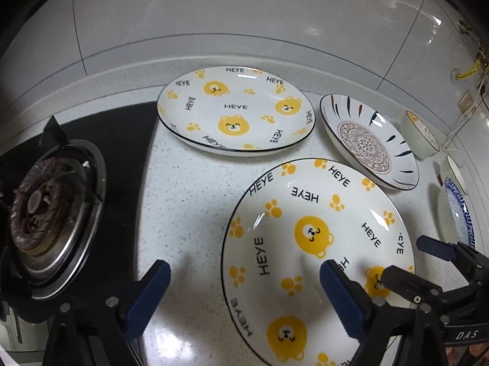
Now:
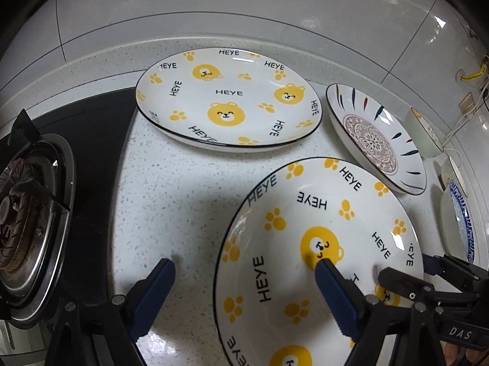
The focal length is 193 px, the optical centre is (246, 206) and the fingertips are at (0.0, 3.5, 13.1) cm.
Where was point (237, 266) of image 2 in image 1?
[240, 243]
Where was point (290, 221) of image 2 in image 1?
[285, 210]
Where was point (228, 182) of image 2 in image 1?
[235, 180]
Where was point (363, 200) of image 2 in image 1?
[352, 194]
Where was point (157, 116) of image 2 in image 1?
[175, 127]
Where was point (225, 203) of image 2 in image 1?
[232, 197]
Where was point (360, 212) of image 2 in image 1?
[350, 205]
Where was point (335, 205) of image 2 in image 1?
[326, 198]
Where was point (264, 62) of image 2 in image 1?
[266, 78]
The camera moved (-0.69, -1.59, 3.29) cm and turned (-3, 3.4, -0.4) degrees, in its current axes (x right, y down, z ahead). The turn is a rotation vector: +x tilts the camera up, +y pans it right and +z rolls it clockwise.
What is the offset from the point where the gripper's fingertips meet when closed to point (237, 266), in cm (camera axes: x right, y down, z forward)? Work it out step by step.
Match in image 1: (240, 243)
Lens distortion: too large to triangulate
Estimated depth ≈ 10.6 cm
Right of the camera = (x − centre x) × depth / focal length = (237 − 246) × 10.6 / 193 = -0.5 cm
Down from the camera = (y − centre y) × depth / focal length = (266 − 206) × 10.6 / 193 = 3.3 cm
From the fingertips = (right, down, depth) − fingertips = (-0.5, 3.3, 10.6) − (0.0, 3.5, 13.1) = (-0.5, -0.2, -2.5) cm
Would closing now pinch that exact spot? yes
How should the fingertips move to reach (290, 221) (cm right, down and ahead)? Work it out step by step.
Match in image 1: (285, 210)
Lens distortion: small
With the camera's turn undone = (285, 210) rotated by (3, -3.4, 0.4) degrees = (273, 200)
Shift in y = 200 − 221 = -21 px
Pixels from centre = 200 − 206 = -6 px
Depth = (focal length × move down − pixels from centre × move ahead) / shift = (193 × (-1.59) − (-6) × 3.29) / (-21) = (-306.87 − (-19.74)) / (-21) = -287.13 / (-21) = 13.7 cm
Right of the camera = (x − centre x) × depth / focal length = (290 − 246) × 13.7 / 193 = 3.1 cm
Down from the camera = (y − centre y) × depth / focal length = (221 − 206) × 13.7 / 193 = 1.1 cm
From the fingertips = (right, down, depth) − fingertips = (3.1, 1.1, 13.7) − (0.0, 3.5, 13.1) = (3.1, -2.4, 0.6) cm
Would closing now pinch that exact spot? no
